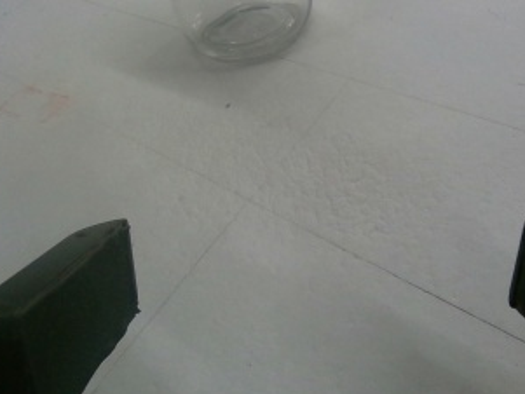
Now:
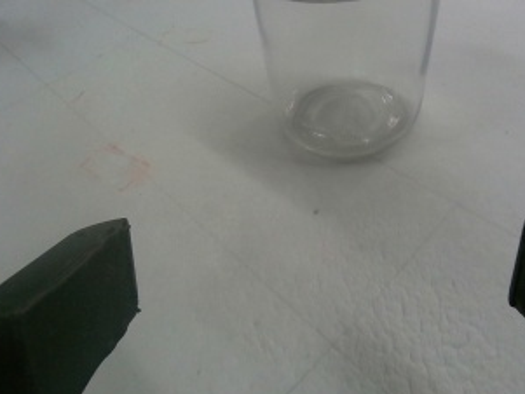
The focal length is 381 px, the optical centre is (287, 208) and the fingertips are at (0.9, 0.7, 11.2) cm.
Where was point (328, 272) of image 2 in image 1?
[242, 148]
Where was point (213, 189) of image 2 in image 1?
[132, 104]
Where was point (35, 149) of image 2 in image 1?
out of view
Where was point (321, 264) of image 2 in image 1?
[235, 143]
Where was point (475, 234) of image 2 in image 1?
[366, 97]
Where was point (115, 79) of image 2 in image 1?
[25, 31]
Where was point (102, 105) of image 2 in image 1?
[13, 56]
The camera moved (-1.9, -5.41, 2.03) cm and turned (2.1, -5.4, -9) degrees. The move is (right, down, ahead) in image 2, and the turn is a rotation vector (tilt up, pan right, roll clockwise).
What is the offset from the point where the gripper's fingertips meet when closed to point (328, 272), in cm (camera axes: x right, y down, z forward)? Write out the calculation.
Same point in image 1: (242, 148)
Lens distortion: small
Without the rotation = (242, 148) rotated by (-2.1, 5.4, 9) degrees = (287, 159)
Parallax in y = 159 - 272 = -113 px
Pixels from centre = 159 - 208 = -49 px
Depth = (focal length * move down - pixels from centre * move ahead) / parallax = (381 * (-5.41) - (-49) * 2.03) / (-113) = (-2061.21 - (-99.47)) / (-113) = -1961.74 / (-113) = 17.4 cm
Right of the camera = (x - centre x) * depth / focal length = (328 - 287) * 17.4 / 381 = 1.9 cm
Down from the camera = (y - centre y) * depth / focal length = (272 - 208) * 17.4 / 381 = 2.9 cm
Offset = (right, down, depth) - fingertips = (1.9, 2.9, 17.4) - (0.9, 0.7, 11.2) = (1.0, 2.2, 6.2) cm
Would closing now pinch that exact spot? no
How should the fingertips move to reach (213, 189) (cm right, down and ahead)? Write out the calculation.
Same point in image 1: (132, 104)
Lens distortion: small
Without the rotation = (132, 104) rotated by (-2.1, 5.4, 9) degrees = (190, 103)
Parallax in y = 103 - 189 = -86 px
Pixels from centre = 103 - 208 = -105 px
Depth = (focal length * move down - pixels from centre * move ahead) / parallax = (381 * (-5.41) - (-105) * 2.03) / (-86) = (-2061.21 - (-213.15)) / (-86) = -1848.06 / (-86) = 21.5 cm
Right of the camera = (x - centre x) * depth / focal length = (213 - 287) * 21.5 / 381 = -4.2 cm
Down from the camera = (y - centre y) * depth / focal length = (189 - 208) * 21.5 / 381 = -1.1 cm
Offset = (right, down, depth) - fingertips = (-4.2, -1.1, 21.5) - (0.9, 0.7, 11.2) = (-5.1, -1.8, 10.3) cm
Would closing now pinch that exact spot? no
